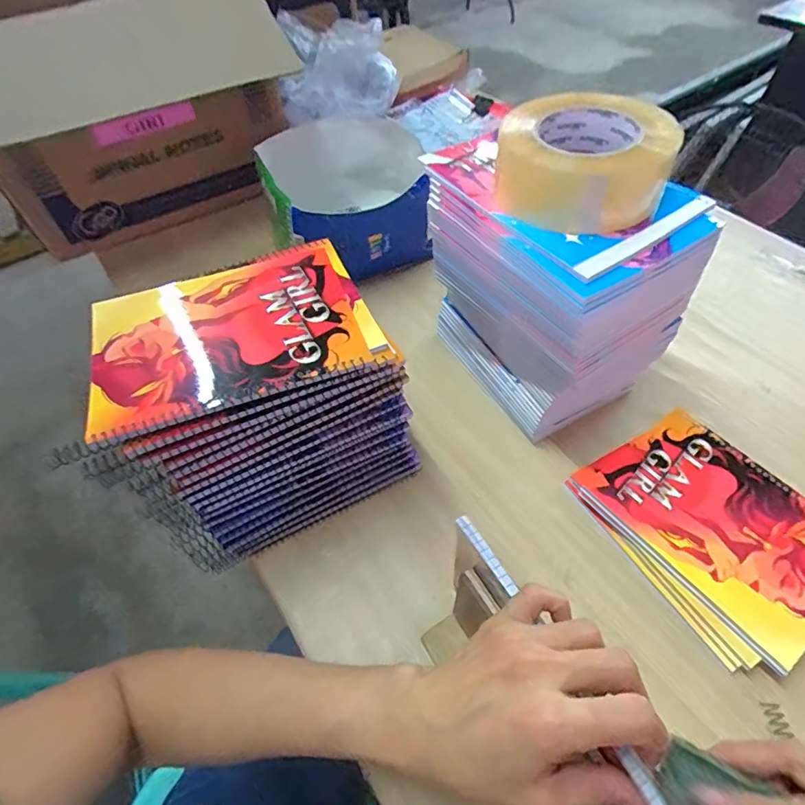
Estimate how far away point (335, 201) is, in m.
0.61
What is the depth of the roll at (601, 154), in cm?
38.2
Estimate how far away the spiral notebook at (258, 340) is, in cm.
38.1
